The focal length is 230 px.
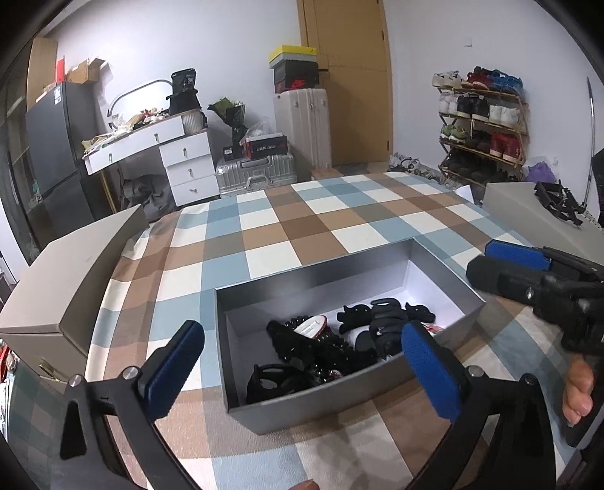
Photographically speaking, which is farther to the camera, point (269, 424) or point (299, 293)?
point (299, 293)

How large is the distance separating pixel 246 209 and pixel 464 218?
0.418 metres

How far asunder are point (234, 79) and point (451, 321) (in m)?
1.992

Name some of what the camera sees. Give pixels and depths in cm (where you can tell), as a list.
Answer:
- beige box lid [76, 279]
- checked tablecloth [302, 215]: 39.3 cm
- open grey box [313, 271]: 18.3 cm

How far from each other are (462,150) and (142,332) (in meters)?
1.906

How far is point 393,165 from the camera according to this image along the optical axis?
6.271 feet

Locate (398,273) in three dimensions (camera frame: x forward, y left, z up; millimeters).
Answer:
(220, -97, -16)

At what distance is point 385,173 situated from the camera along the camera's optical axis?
56.7 cm

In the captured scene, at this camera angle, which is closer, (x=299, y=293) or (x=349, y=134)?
(x=299, y=293)

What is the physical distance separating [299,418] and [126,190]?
1896mm

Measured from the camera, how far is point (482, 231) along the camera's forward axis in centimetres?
31.6

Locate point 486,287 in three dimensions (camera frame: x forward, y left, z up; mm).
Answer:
(93, -96, -15)

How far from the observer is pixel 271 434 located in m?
0.128

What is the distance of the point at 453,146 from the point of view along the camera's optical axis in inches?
47.88

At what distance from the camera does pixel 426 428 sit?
0.116m

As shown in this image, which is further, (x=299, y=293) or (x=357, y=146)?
(x=357, y=146)

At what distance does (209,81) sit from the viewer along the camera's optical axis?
1.314 meters

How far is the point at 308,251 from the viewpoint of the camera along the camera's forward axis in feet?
0.996
